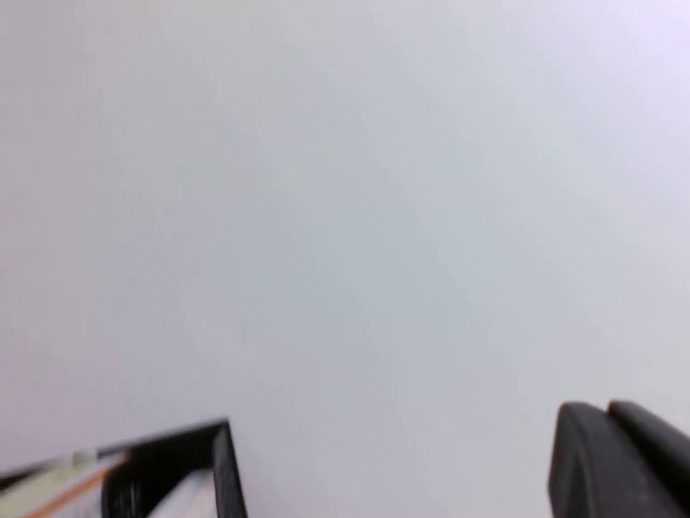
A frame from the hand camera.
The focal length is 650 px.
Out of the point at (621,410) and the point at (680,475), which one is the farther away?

point at (621,410)

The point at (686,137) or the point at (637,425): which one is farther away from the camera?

point at (686,137)

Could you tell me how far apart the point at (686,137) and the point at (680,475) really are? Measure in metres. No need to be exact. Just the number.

0.47

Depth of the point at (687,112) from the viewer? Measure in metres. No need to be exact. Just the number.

0.48

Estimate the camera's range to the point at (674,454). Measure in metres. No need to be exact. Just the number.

0.09

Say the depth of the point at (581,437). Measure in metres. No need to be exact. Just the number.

0.10

